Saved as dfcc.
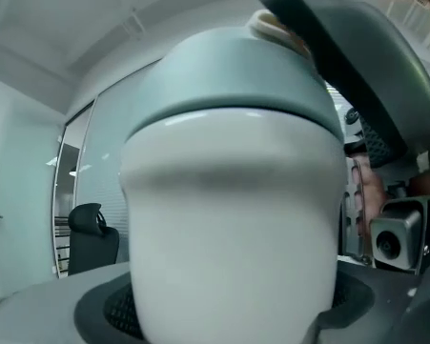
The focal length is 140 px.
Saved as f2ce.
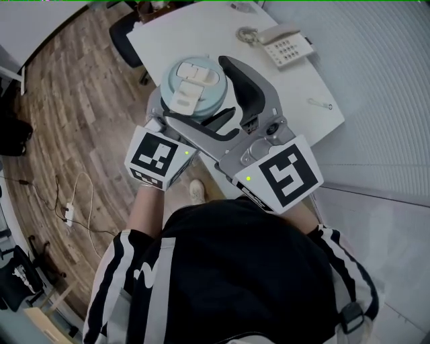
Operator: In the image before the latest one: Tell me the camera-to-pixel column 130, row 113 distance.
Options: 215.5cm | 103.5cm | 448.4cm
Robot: 103.5cm
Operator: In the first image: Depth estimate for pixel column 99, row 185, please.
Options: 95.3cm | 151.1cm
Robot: 95.3cm
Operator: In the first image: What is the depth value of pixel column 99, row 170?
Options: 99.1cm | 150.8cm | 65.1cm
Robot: 99.1cm
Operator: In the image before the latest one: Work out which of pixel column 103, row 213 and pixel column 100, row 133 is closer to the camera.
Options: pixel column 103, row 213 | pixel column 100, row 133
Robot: pixel column 103, row 213
